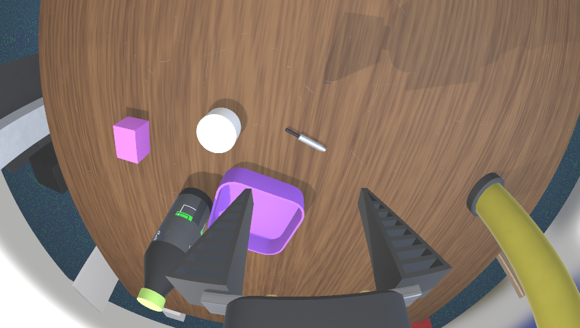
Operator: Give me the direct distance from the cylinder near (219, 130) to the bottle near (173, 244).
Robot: Somewhere around 13.9 cm.
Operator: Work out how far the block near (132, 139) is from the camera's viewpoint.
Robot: Depth: 22.8 cm.
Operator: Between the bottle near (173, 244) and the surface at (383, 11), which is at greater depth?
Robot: The bottle near (173, 244), it's more distant.
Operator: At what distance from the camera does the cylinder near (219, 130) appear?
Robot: Estimated at 23.1 cm.
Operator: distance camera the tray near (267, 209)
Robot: Roughly 31.8 cm from the viewpoint.
